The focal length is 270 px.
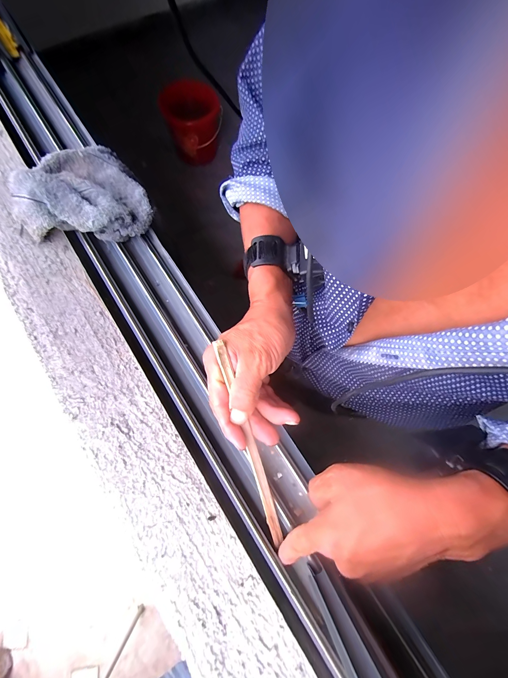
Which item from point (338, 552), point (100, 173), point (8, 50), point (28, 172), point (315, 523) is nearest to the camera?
point (338, 552)

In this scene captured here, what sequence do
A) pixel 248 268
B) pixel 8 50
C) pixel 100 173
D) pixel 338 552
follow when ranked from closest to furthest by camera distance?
pixel 338 552
pixel 248 268
pixel 100 173
pixel 8 50

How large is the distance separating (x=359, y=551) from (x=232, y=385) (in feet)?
0.53

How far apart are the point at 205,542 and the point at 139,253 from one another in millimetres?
357

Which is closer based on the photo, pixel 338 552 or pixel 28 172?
pixel 338 552

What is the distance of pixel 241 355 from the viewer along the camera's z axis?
24.2 centimetres

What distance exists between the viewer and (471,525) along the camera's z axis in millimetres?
190

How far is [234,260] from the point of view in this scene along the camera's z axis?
153.9cm

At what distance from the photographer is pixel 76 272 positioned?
37.0 centimetres

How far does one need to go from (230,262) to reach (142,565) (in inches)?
55.77

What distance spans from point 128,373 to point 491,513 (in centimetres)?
36.6

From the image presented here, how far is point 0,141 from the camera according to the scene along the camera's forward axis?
1.429 feet

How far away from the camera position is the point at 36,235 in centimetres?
35.2

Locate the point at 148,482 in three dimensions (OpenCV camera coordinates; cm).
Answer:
(-11.9, 16.3, 30.3)

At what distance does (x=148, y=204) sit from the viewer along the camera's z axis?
362 millimetres

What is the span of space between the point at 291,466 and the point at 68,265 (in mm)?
392

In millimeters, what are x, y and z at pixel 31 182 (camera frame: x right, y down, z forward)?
(-264, -186, 319)

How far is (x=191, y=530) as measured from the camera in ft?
0.96

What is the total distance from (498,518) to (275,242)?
291 millimetres

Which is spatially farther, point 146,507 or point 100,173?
point 100,173

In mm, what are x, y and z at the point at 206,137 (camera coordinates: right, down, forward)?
(-295, -1261, 1674)

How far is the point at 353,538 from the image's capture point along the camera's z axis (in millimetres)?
207
